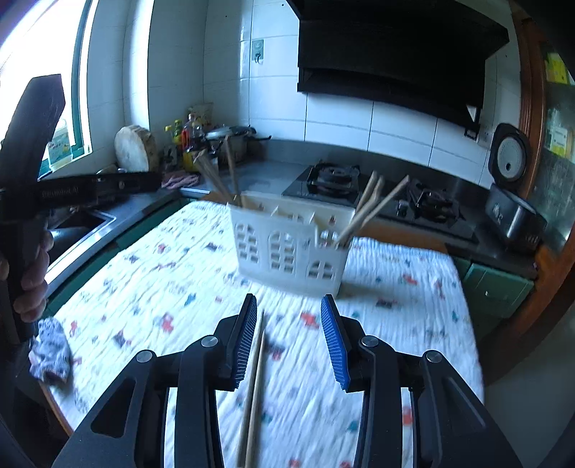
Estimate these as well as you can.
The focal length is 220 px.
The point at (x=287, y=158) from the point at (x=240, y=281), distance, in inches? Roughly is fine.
around 36 inches
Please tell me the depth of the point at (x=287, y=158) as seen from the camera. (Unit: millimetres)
around 1128 millimetres
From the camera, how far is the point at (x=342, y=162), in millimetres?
around 1043 millimetres
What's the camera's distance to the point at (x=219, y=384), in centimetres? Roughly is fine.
around 7 centimetres
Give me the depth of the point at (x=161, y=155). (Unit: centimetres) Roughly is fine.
around 86 centimetres
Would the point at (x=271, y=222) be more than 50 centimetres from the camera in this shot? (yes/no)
no
